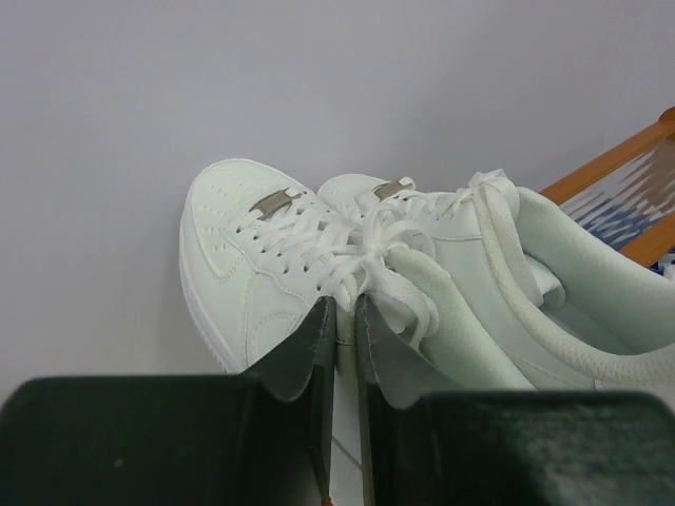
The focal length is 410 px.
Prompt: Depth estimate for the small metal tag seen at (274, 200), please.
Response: 23.1cm from the camera.

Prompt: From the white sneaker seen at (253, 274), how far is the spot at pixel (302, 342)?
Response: My estimate is 11.1cm.

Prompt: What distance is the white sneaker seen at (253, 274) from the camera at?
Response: It's about 20.3cm away.

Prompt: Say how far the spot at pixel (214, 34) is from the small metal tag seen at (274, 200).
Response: Close to 11.8cm.

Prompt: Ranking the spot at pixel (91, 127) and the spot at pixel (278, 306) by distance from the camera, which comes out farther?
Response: The spot at pixel (91, 127) is more distant.

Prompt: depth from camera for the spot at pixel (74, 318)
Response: About 31.3cm.

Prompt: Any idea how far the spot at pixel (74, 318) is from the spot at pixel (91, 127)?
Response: roughly 15.1cm

